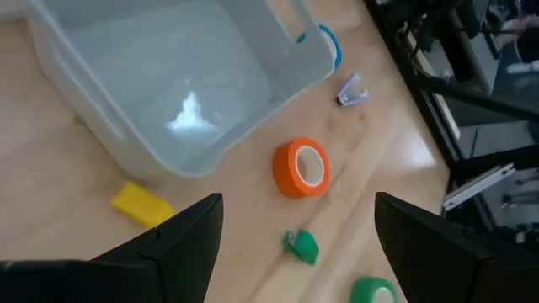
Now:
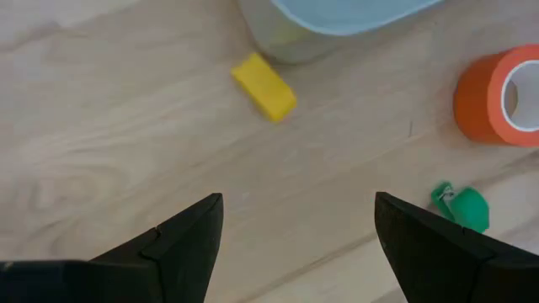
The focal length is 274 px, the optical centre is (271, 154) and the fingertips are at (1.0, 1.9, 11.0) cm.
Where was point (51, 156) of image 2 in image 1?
out of view
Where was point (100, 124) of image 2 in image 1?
out of view
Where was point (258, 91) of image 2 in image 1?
[140, 212]
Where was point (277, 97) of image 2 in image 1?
[158, 211]
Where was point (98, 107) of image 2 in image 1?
out of view
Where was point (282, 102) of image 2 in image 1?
[162, 214]
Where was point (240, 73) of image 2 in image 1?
[120, 201]
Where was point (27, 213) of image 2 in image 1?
out of view
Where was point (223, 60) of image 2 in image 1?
[97, 192]
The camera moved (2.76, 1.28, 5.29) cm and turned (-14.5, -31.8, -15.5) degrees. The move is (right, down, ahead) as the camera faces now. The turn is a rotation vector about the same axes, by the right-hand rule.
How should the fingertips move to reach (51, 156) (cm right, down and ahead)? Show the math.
Same point in image 1: out of view, so can't triangulate
Depth by eye ≈ 15.2 cm
Right of the camera ≈ -12.4 cm
Down from the camera ≈ 0.1 cm
From the fingertips = (right, down, depth) - fingertips = (-12.4, 0.1, 15.2) - (1.0, 1.9, 11.0) = (-13.4, -1.8, 4.2) cm
Between the fingers? no
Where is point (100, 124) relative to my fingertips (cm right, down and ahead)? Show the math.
Same point in image 1: out of view, so can't triangulate
Depth by eye ≈ 15.4 cm
Right of the camera = (x - centre x) * depth / focal length = (100 - 271) * 15.4 / 274 = -9.6 cm
Down from the camera = (y - centre y) * depth / focal length = (124 - 154) * 15.4 / 274 = -1.7 cm
From the fingertips = (right, down, depth) - fingertips = (-9.6, -1.7, 15.4) - (1.0, 1.9, 11.0) = (-10.6, -3.6, 4.4) cm
Between the fingers? no
